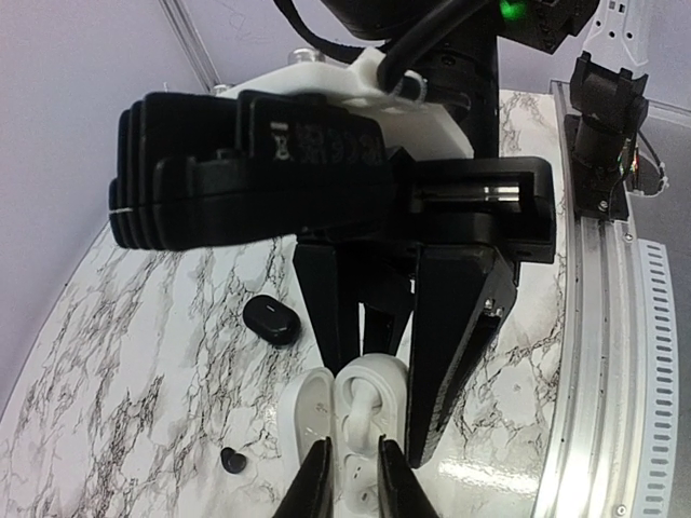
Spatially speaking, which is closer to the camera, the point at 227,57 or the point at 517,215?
the point at 517,215

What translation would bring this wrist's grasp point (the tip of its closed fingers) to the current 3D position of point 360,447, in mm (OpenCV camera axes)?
(1, 4, 13)

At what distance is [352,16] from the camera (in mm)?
113

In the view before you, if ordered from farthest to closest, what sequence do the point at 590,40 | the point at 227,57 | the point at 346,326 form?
the point at 227,57 > the point at 590,40 > the point at 346,326

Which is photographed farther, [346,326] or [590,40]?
[590,40]

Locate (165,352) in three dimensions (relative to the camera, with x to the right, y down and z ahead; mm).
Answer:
(-213, 98, 372)

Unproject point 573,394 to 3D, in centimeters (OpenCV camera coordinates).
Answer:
(18.7, 10.8, 25.6)

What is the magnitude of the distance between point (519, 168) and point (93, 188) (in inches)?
27.61

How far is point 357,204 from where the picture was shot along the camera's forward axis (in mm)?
69

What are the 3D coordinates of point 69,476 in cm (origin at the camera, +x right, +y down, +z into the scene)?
(-34.5, 25.6, 30.0)

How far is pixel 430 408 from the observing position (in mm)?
106

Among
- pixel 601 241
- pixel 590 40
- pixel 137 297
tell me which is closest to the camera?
pixel 590 40

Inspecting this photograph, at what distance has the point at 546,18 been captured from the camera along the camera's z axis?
12.2cm

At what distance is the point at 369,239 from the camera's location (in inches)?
4.49

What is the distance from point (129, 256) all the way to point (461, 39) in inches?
21.01

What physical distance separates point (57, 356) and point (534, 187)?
60.3cm

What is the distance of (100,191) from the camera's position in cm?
56.2

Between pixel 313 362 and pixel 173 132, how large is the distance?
11.95 inches

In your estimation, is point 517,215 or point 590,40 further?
point 590,40

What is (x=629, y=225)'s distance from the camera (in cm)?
32.9

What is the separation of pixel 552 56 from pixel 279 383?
62.7 cm

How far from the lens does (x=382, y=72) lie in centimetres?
6.2

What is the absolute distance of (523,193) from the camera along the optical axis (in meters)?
0.097

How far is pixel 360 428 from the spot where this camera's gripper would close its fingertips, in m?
0.013

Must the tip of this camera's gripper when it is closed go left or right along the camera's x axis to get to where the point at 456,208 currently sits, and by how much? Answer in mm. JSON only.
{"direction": "right", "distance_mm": 30}

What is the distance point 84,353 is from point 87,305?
83mm

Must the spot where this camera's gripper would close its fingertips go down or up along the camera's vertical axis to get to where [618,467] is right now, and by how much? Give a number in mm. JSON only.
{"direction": "down", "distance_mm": 111}
